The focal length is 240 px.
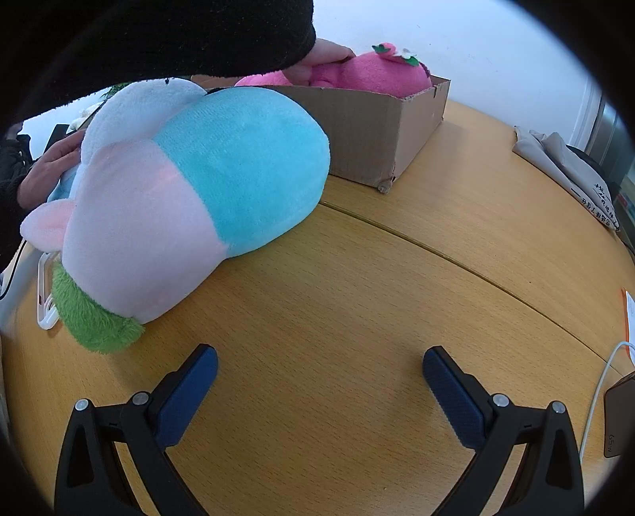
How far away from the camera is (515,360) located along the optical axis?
108mm

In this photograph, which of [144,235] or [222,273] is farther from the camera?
[222,273]

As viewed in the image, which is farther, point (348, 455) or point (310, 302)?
point (310, 302)

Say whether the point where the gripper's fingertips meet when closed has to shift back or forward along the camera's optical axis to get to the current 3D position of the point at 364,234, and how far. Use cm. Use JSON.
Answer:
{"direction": "forward", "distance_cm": 4.1}

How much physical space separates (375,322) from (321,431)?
0.064 metres

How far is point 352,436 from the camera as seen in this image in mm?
95

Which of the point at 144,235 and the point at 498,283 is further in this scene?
the point at 498,283

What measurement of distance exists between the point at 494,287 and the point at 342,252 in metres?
0.112

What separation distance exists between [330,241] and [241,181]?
0.257 feet

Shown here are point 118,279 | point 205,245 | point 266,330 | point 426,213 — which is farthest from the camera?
point 426,213

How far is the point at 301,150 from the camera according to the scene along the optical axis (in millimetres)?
119

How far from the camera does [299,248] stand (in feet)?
0.537

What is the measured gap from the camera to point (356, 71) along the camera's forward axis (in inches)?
7.17

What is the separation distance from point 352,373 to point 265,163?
4.37 inches

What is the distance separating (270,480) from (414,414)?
0.248 feet

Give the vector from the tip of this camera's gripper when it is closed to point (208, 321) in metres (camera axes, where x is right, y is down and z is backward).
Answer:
(-0.065, -0.010, -0.003)

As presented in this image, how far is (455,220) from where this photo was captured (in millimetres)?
182

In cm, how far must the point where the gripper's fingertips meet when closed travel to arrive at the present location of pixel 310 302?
2.4

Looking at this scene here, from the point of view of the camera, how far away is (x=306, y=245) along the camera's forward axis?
16.5cm

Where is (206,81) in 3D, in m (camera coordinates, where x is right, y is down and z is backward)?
(-0.235, -0.411, -0.360)

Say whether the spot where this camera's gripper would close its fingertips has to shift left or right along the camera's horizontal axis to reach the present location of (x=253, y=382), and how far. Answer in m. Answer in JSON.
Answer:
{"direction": "left", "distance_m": 0.033}

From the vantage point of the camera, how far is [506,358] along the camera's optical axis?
11.0 cm

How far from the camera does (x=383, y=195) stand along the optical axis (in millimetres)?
200

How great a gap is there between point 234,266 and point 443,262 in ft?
0.464

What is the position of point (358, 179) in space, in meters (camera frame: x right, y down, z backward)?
(0.037, -0.086, -0.207)

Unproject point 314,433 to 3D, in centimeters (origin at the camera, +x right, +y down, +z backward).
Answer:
(-0.1, 7.3, -9.7)

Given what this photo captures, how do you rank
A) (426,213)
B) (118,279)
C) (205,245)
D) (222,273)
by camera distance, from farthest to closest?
(426,213)
(222,273)
(205,245)
(118,279)
